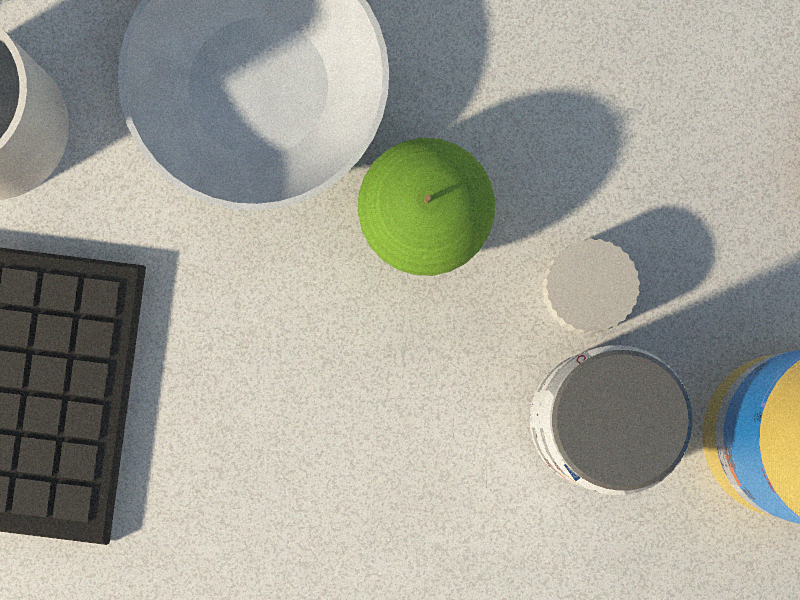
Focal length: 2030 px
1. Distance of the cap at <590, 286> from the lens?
Approximately 925 millimetres.
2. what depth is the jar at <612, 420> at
Estimated at 838 millimetres.
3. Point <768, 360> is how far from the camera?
Point <768, 360> sits about 885 millimetres away.
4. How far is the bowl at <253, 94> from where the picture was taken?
Looks like 953 millimetres.
